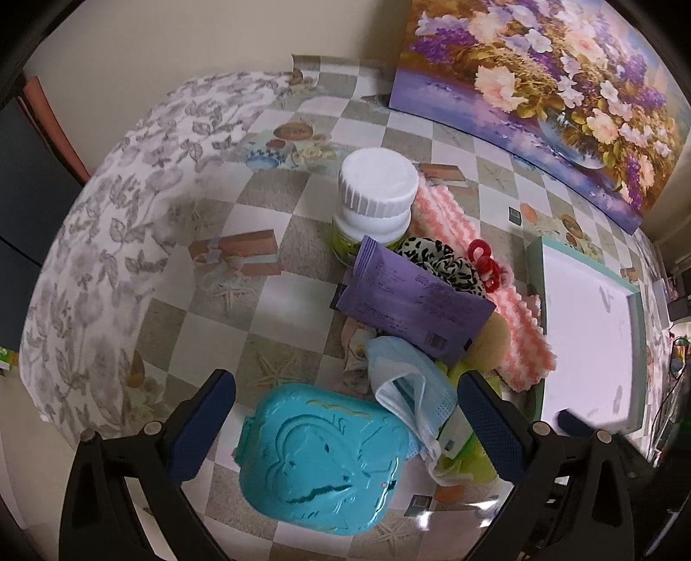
Query: How far into the scene is the white-lidded bottle at (376, 194), counting from the camera? In cm, please.
Result: Looks like 14.5 cm.
Query: How far into the scene is the pink-and-white fuzzy cloth at (518, 319), counting from the camera? In cm, please.
Result: Looks like 22.1 cm.
Query: How far into the scene is the purple packet at (415, 302), counting from the camera? In cm, please.
Result: Looks like 18.0 cm.
Query: How far into the scene is the teal plastic case at (324, 458), counting from the camera? In cm, please.
Result: Looks like 11.1 cm.
Query: How far into the scene is the blue face mask at (410, 389), counting from the camera? In cm, please.
Result: Looks like 13.5 cm.
